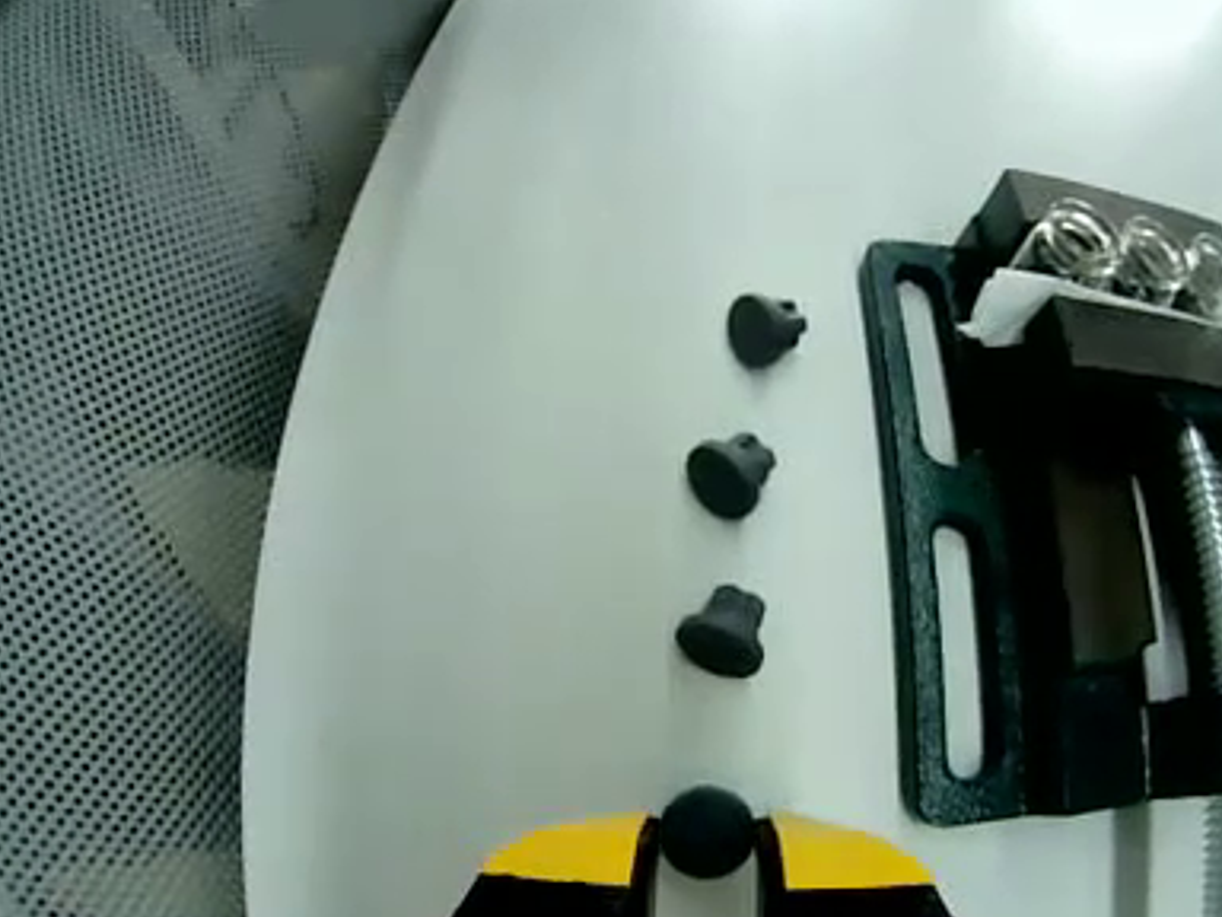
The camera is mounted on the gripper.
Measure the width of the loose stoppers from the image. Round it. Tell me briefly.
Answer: That'd be about 2 cm.
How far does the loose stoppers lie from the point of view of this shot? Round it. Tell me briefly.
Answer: 14 cm.
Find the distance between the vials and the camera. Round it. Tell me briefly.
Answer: Its depth is about 12 cm.
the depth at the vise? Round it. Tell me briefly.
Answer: The depth is 14 cm.
